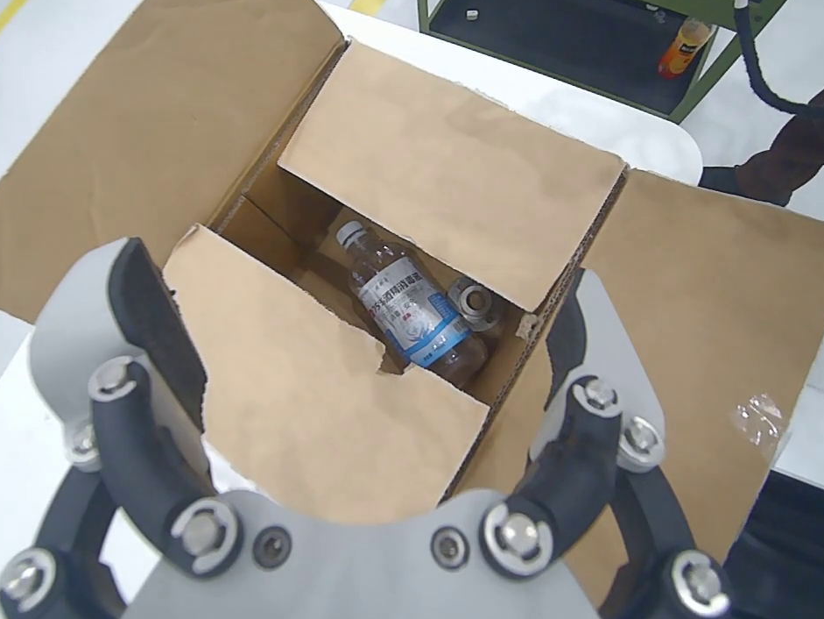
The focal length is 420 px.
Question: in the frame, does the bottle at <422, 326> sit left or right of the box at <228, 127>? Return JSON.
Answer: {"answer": "right"}

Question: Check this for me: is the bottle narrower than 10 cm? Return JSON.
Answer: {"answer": true}

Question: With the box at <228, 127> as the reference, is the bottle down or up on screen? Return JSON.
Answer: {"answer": "down"}

